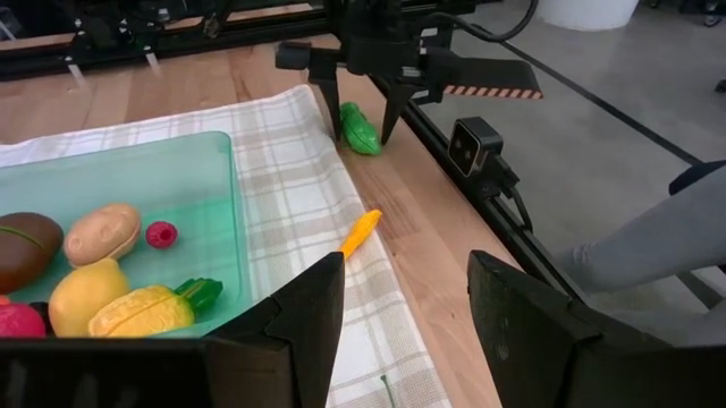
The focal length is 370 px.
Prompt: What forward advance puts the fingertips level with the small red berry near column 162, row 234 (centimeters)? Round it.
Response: 18 cm

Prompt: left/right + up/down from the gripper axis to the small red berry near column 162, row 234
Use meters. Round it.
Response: 0.18 m to the left and 0.07 m down

